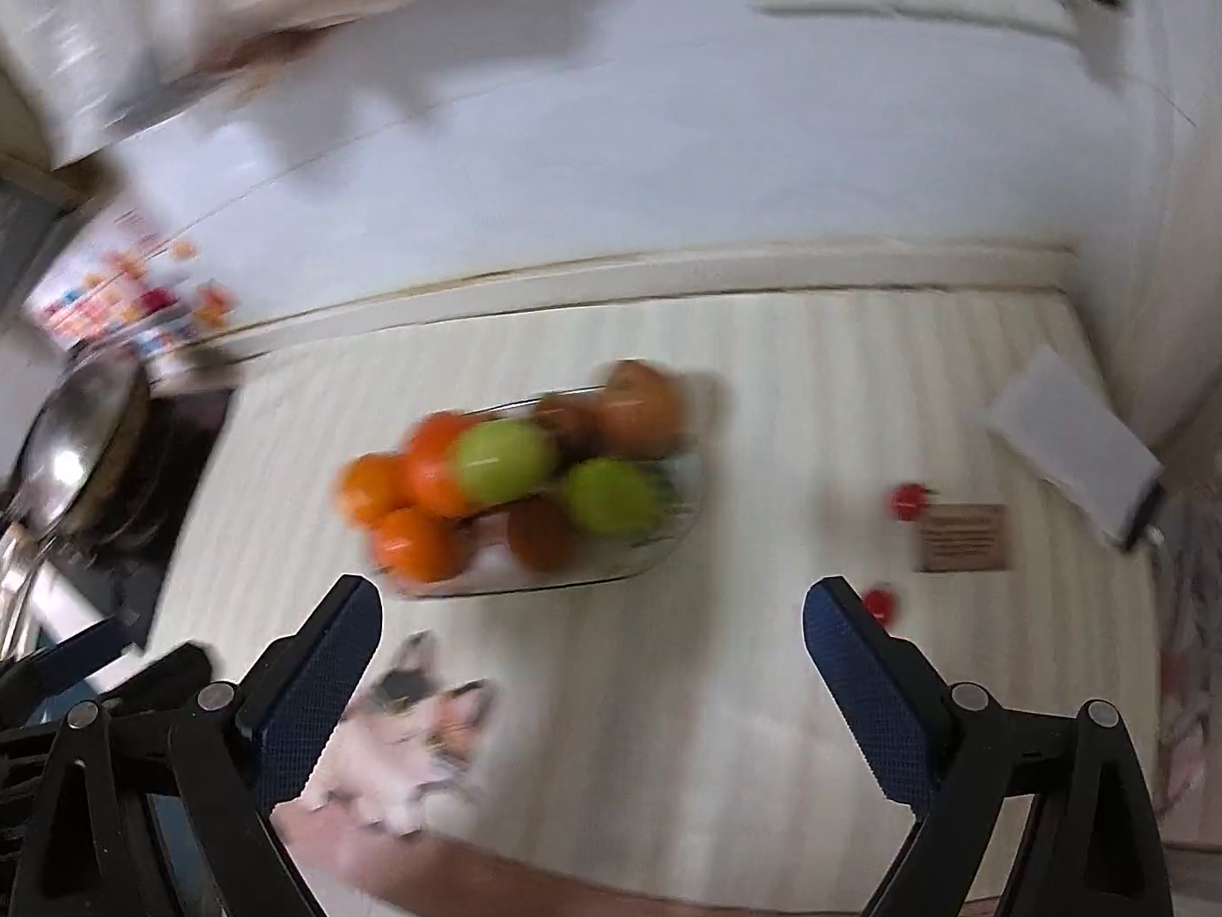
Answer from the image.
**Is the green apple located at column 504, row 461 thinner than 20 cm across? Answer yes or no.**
yes

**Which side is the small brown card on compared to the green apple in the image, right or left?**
right

